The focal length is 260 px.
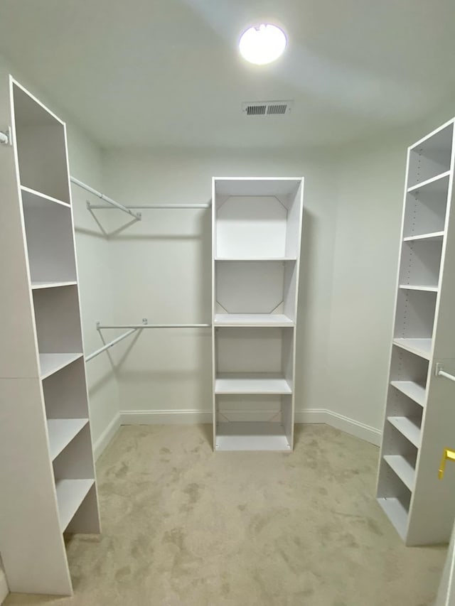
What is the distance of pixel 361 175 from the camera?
2096 mm

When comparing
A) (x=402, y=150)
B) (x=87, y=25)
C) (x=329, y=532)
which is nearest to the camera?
(x=87, y=25)

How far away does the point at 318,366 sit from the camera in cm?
244

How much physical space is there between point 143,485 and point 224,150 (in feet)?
8.63

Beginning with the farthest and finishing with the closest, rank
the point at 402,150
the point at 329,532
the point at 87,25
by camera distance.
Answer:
the point at 402,150 > the point at 329,532 > the point at 87,25

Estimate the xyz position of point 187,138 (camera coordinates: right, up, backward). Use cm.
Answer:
(-31, 125, -198)

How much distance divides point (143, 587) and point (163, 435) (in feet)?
3.77

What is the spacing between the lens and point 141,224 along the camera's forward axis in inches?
88.4

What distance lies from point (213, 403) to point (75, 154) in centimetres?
207

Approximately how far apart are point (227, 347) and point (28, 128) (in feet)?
6.32

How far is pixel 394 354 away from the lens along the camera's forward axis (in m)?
1.57

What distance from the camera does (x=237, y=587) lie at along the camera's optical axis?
1245 mm

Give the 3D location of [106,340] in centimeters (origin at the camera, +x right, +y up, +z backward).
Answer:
(-103, -32, -222)

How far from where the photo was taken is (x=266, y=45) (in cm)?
115

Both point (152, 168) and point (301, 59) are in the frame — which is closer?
point (301, 59)

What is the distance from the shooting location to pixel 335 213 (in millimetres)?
2244

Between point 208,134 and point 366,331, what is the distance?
2.00 m

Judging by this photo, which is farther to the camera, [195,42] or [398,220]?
[398,220]

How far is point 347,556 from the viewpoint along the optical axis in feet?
4.53

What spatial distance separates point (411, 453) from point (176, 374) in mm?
1859

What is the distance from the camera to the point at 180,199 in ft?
7.29

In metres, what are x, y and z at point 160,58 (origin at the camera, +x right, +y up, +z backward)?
(-0.32, 1.15, -1.22)

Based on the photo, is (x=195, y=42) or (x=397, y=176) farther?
(x=397, y=176)
